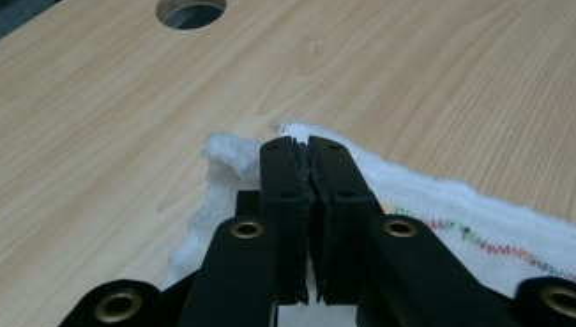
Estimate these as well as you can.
The distance from the camera to the spot at pixel x=66, y=151 is twenty-one centimetres.
The range from the camera to the spot at pixel x=66, y=34 is twenty-six centimetres.
Measured from the camera, the spot at pixel x=7, y=257 is seventeen centimetres away.
The depth at the spot at pixel x=560, y=230 is eighteen centimetres.
Depth-wise, of the spot at pixel x=421, y=267 and the spot at pixel x=292, y=32, the nearer is the spot at pixel x=421, y=267.
The camera is separated from the spot at pixel x=378, y=7 by twenty-seven centimetres.
The spot at pixel x=378, y=7 lies at a distance from the spot at pixel x=421, y=267 of about twenty-four centimetres.
